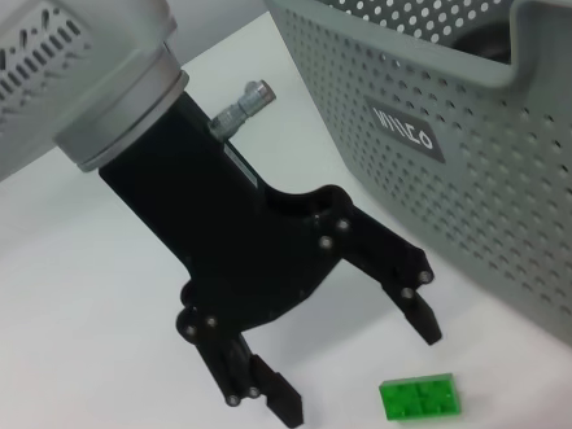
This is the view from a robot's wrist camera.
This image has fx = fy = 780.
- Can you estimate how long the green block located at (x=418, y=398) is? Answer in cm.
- Around 3.2 cm long.
